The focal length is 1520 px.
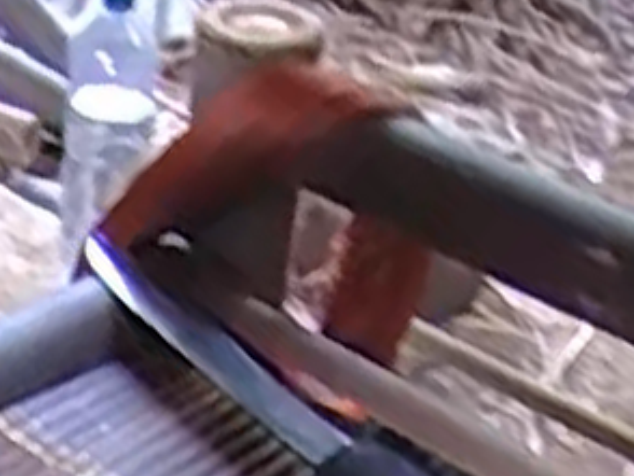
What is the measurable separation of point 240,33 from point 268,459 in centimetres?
23.7

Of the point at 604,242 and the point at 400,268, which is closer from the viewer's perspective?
the point at 604,242

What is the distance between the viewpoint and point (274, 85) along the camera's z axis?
2.783 feet

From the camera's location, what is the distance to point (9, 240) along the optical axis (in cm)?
154.7

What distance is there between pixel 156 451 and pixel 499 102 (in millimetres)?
1790

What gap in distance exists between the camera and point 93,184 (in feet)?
4.52

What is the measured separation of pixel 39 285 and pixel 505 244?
803 millimetres

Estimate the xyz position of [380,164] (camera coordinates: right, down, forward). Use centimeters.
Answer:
(3.4, -3.9, 82.9)

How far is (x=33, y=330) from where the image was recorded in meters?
0.81

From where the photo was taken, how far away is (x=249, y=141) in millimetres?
873

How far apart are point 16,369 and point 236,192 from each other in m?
0.17

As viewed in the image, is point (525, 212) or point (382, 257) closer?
point (525, 212)

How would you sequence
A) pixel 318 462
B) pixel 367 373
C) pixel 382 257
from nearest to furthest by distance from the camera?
pixel 318 462, pixel 367 373, pixel 382 257

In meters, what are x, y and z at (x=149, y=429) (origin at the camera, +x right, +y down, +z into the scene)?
(-0.088, 0.101, 0.797)

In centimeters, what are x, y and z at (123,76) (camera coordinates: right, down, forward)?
(-17.9, -15.0, 141.0)

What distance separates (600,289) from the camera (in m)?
0.77

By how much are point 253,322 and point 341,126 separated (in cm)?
12.8

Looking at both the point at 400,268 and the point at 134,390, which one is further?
the point at 400,268

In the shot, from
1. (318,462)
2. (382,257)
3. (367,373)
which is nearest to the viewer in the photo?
(318,462)

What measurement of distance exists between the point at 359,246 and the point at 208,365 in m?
0.18

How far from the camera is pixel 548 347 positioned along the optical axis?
2.00 metres

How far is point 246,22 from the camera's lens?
0.84m

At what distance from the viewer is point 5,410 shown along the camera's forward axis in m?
0.77
